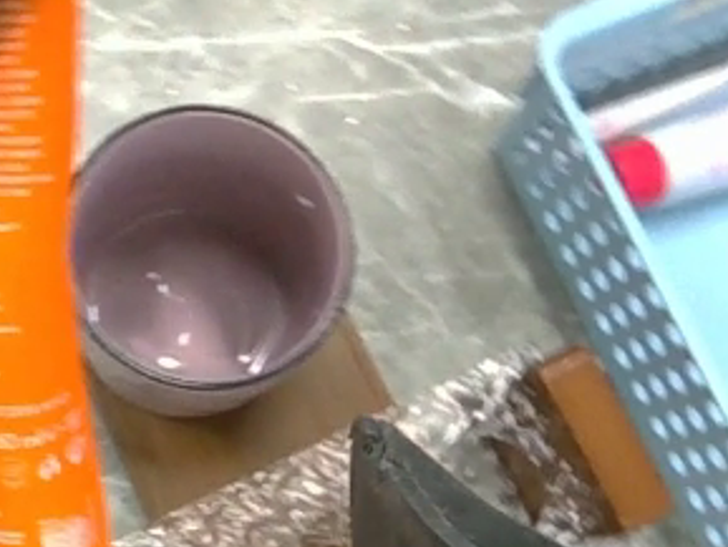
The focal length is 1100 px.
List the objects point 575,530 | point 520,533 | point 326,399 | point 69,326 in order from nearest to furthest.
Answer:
1. point 520,533
2. point 69,326
3. point 575,530
4. point 326,399

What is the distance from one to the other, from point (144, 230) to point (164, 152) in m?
0.05

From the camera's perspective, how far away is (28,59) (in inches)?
6.73

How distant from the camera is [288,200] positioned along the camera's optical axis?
1.184ft

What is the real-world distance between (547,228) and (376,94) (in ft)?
0.30

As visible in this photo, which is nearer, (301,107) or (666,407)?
(666,407)

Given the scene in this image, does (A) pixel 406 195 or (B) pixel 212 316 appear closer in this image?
(B) pixel 212 316

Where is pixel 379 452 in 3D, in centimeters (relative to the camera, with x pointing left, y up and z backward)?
(-0.1, -2.1, -12.7)

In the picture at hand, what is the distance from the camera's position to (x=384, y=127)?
0.47 metres

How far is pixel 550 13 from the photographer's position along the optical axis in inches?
19.87

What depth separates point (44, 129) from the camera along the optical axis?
17.5 centimetres

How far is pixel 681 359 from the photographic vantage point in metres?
0.40

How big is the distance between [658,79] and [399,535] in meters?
0.41

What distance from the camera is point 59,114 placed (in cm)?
17.6

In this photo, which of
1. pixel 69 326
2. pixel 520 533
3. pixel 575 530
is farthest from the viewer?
pixel 575 530

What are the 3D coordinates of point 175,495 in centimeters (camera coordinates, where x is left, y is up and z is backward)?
(7.0, -8.1, -39.5)

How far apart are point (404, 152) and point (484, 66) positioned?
55 millimetres

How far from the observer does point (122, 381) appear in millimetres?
337

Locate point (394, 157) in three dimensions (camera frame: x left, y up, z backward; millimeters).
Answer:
(-11, 49, -471)

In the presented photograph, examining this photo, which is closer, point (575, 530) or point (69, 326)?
point (69, 326)

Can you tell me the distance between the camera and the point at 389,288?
45.6cm

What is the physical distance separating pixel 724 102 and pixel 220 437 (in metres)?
0.26

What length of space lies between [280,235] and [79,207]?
81 mm
